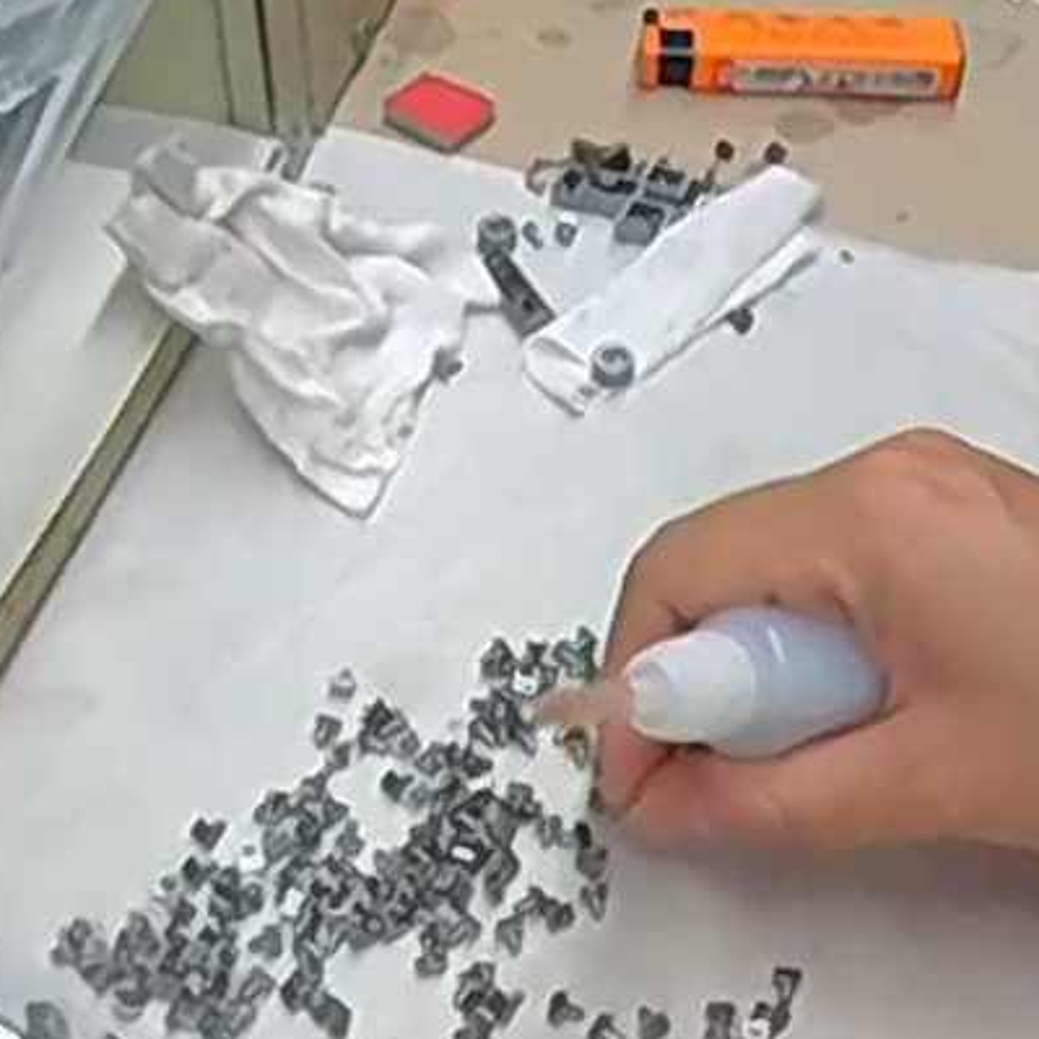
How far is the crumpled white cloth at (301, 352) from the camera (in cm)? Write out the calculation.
Edges: (132, 171), (460, 363)
Real span ~ 7.8 cm
Span in pixels = sqrt((460 - 132)**2 + (363 - 171)**2) = 380 px
Focal length ~ 1830 px
Distance = focal length * real span / span in pixels = 1830 * 7.8 / 380 = 37.6 cm
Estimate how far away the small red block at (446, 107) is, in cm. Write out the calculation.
Edges: (391, 90), (484, 132)
Real span ~ 2.5 cm
Span in pixels = sqrt((484 - 391)**2 + (132 - 90)**2) = 102 px
Distance = focal length * real span / span in pixels = 1830 * 2.5 / 102 = 44.9 cm
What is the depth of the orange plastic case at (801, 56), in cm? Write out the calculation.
Edges: (637, 51), (965, 60)
Real span ~ 8.3 cm
Span in pixels = sqrt((965 - 637)**2 + (60 - 51)**2) = 328 px
Distance = focal length * real span / span in pixels = 1830 * 8.3 / 328 = 46.3 cm
